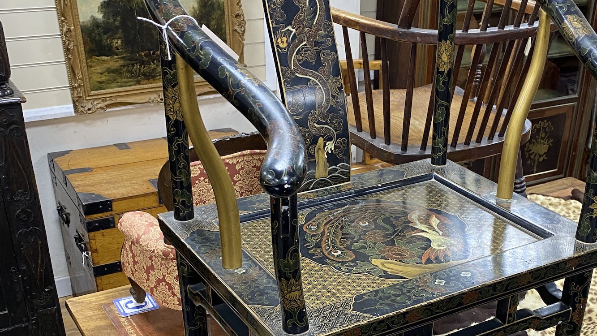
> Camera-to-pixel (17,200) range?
Around 2.99 m.
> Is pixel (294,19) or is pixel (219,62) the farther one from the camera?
It's pixel (294,19).
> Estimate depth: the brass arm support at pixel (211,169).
The depth is 1.40 m.
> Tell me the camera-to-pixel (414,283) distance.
Roughly 1.48 m from the viewpoint.
